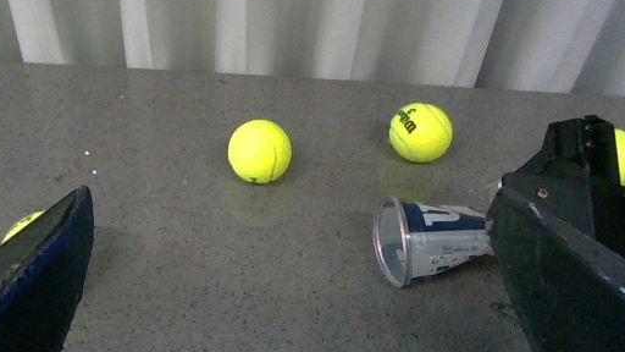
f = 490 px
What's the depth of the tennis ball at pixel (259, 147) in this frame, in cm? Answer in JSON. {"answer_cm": 49.8}
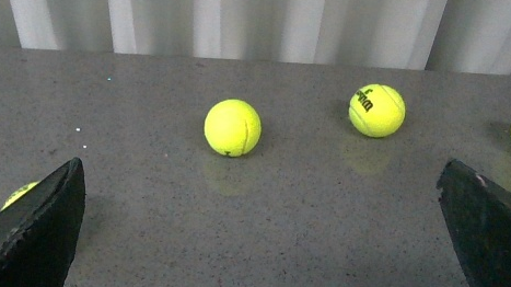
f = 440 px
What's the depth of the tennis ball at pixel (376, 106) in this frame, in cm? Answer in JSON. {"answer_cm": 54.0}
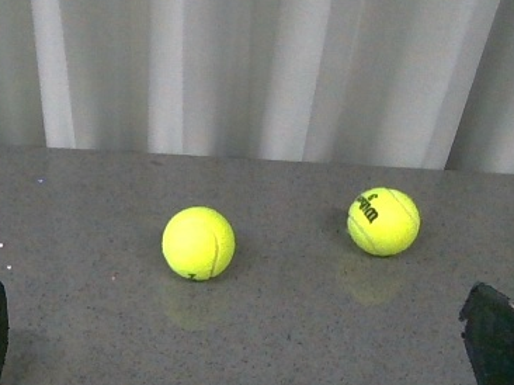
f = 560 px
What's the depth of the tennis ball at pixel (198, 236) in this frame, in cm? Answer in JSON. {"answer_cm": 49.7}
